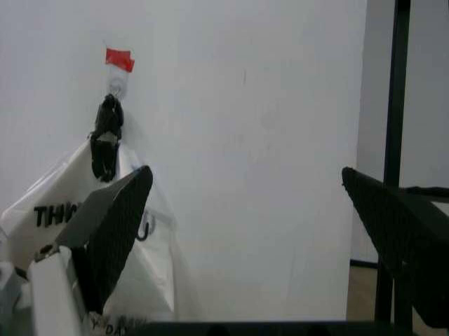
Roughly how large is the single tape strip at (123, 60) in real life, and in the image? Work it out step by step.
Physical span ≈ 6.1 cm
Opposite edges: (105, 58), (134, 62)
Span in the image = sqrt((134 - 105)^2 + (62 - 58)^2) = 29 px
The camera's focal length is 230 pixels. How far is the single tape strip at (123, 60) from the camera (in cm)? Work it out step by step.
Distance = focal length * physical span / span in the image = 230 * 6.1 / 29 = 48.4 cm
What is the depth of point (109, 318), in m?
0.406
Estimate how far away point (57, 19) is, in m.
0.473
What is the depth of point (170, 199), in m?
0.460
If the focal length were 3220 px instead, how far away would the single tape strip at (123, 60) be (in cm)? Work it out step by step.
Distance = focal length * physical span / span in the image = 3220 * 6.1 / 29 = 677.3 cm
